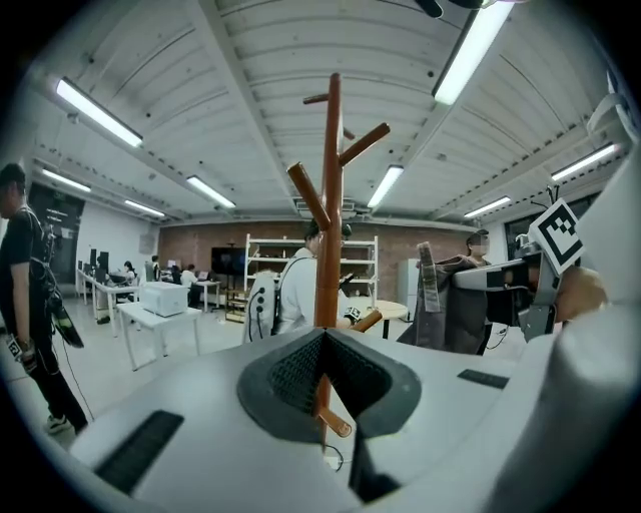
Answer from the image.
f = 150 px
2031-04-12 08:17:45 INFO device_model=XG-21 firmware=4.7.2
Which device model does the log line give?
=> The log line gives the device model as XG-21.
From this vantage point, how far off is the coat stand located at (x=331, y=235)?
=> About 20 cm.
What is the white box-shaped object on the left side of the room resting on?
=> It is resting on a white table.
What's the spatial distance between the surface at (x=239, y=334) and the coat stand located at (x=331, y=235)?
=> About 295 cm.
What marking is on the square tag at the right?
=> A black and white blocky code pattern
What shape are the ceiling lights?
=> They are long, narrow rectangles.
